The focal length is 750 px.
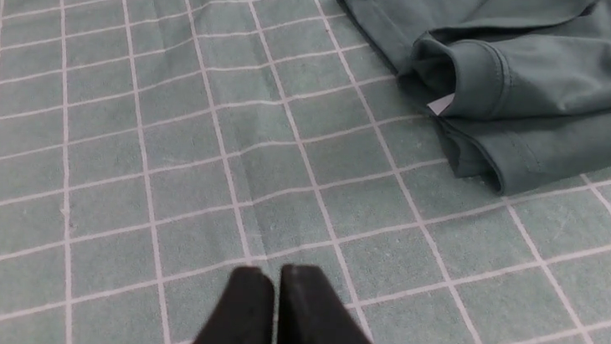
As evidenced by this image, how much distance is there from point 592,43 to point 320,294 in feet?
1.303

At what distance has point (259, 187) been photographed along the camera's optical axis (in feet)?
1.426

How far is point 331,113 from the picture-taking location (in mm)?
476

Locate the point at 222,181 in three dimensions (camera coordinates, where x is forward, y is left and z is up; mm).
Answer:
(441, 49, -5)

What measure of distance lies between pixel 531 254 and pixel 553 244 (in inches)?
0.54

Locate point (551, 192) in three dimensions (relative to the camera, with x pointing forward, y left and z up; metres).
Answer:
(0.421, -0.133, -0.011)

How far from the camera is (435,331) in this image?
0.368m

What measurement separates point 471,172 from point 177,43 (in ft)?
0.762

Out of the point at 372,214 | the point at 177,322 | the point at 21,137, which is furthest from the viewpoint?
the point at 21,137

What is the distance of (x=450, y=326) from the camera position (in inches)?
14.55

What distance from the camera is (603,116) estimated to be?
420 mm

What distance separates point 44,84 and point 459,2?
297 millimetres

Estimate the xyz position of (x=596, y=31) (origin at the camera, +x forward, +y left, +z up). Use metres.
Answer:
(0.485, -0.182, 0.089)

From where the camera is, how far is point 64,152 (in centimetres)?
46.4

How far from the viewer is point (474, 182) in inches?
16.88

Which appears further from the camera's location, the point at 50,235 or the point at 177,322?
the point at 50,235

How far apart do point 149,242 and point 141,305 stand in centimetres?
4.0

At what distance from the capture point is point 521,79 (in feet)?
1.338

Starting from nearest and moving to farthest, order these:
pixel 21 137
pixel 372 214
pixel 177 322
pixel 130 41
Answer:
pixel 177 322 < pixel 372 214 < pixel 21 137 < pixel 130 41

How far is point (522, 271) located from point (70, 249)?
0.238 m

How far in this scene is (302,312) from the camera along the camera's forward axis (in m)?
0.099

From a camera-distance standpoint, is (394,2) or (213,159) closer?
(213,159)
